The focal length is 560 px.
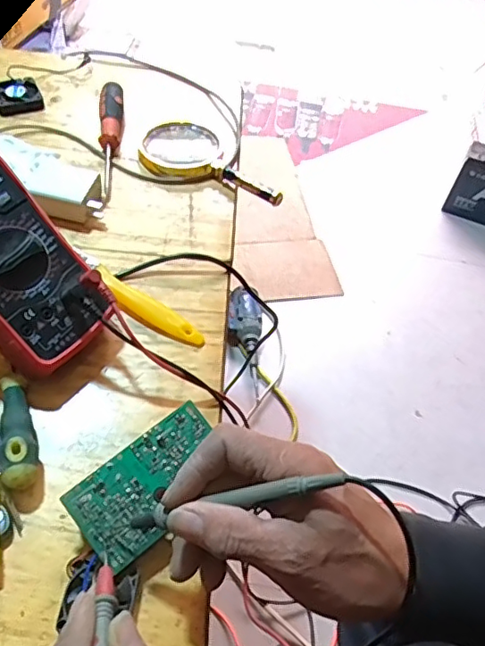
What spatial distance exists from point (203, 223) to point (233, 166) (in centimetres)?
9.6

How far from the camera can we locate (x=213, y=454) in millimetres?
302

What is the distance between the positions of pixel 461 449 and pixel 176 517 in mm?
881

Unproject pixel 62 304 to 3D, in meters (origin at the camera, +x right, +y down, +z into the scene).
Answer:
(-0.130, -0.013, 0.403)

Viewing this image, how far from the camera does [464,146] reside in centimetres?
159.1

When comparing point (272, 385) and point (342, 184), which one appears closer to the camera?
point (272, 385)

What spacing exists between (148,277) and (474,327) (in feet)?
3.11

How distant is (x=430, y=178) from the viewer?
60.01 inches

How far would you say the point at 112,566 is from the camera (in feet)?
1.07

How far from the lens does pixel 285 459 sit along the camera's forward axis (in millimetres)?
294

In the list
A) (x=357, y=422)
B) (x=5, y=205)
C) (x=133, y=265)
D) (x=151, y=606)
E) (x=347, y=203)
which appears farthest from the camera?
(x=347, y=203)

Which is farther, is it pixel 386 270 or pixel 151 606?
pixel 386 270

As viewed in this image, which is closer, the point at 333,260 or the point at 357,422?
the point at 357,422

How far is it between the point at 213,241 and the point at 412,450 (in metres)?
0.68

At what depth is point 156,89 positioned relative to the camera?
665 mm

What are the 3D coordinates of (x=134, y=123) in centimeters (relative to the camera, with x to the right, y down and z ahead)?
(-12.4, -22.9, 64.0)

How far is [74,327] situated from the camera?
1.332ft

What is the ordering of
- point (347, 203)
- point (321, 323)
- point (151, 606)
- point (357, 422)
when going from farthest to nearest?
point (347, 203) > point (321, 323) > point (357, 422) > point (151, 606)

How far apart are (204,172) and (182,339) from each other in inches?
8.12

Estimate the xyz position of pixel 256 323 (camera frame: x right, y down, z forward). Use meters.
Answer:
(0.028, 0.001, 1.103)

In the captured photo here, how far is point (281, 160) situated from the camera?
148.2cm

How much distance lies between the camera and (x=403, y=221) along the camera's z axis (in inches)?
56.21

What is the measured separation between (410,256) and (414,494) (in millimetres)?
607
